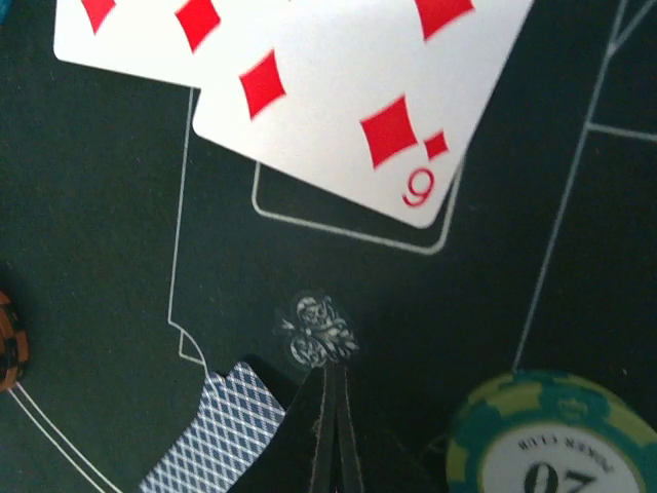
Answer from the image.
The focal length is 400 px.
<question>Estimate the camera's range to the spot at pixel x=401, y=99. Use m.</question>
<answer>0.081 m</answer>
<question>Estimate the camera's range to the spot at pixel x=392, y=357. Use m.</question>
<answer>0.091 m</answer>
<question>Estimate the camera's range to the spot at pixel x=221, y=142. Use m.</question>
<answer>0.096 m</answer>
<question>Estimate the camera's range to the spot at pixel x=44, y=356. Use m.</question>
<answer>0.130 m</answer>
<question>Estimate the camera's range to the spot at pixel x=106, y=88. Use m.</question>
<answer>0.106 m</answer>
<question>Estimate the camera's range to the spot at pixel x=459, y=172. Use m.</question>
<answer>0.081 m</answer>
